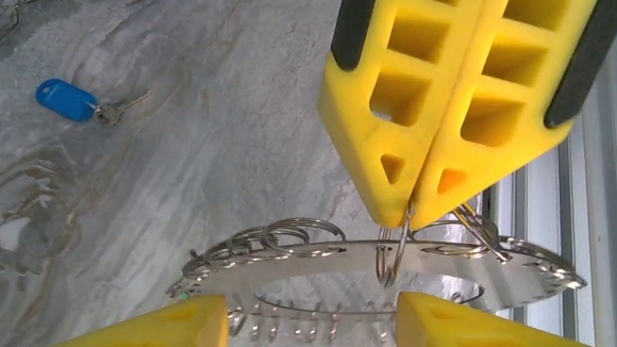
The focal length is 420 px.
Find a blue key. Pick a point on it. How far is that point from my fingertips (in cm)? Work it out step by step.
Where the fingertips would meet: pixel (310, 317), depth ≈ 9.3 cm
Blue key: pixel (63, 98), depth ≈ 29.1 cm
Forward = object depth - fingertip depth = 29.1 - 9.3 = 19.8 cm
Right of the fingertips ≈ -17.1 cm
Down from the fingertips ≈ -7.9 cm
Distance = √(forward² + right² + down²) = √(19.8² + (-17.1)² + (-7.9)²) = 27.3 cm
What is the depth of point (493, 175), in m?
0.084
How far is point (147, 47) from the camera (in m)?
0.314
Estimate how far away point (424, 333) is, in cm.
7.2
